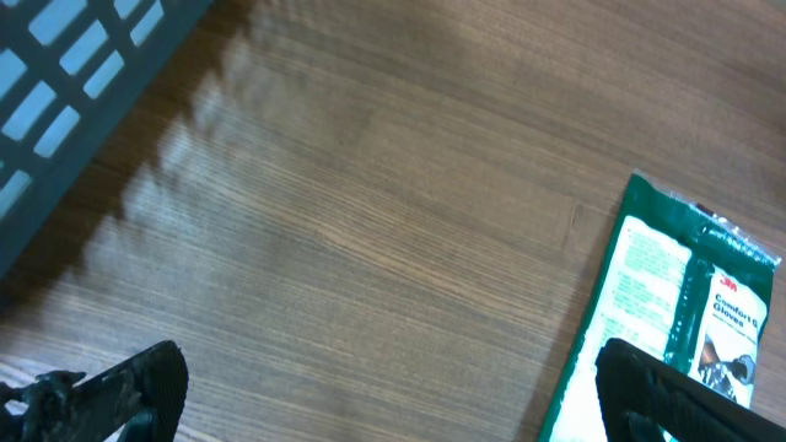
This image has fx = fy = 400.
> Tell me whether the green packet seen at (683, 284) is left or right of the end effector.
right
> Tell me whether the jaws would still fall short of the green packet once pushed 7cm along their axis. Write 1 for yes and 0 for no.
1
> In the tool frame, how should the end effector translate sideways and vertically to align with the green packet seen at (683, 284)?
right by 20.2cm, then down by 8.8cm
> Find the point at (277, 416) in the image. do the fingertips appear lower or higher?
higher
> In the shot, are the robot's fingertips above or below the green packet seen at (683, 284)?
below
